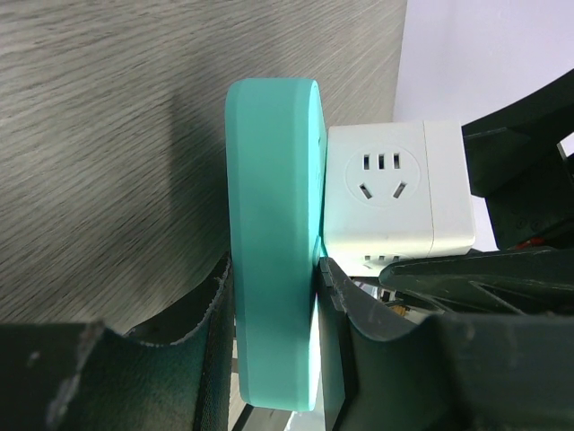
Input: I'd like the distance from the camera to the surface at (533, 29). Measure in metres. Answer in JSON.
Output: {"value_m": 0.482}
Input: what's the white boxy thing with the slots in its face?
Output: A power outlet block
Input: From this vantage point, how far off is the surface at (46, 123)? Measure in metres. Answer in JSON.
Output: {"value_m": 0.091}
Input: In this image, is the socket @ (381, 189) over 0.1 m away from the camera? Answer in JSON.
Output: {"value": true}
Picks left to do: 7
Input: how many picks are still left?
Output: There are 7 picks left.
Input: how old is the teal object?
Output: Can't tell from a photo
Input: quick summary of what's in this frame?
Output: A dark gripper is around a teal, rounded block-like object over a grey wood-grain surface, with a white power outlet block and some black items beside it.
Input: The surface at (336, 122) vs the surface at (227, 259), which is nearer the lens? Answer in JSON.
Output: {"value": "surface at (227, 259)"}
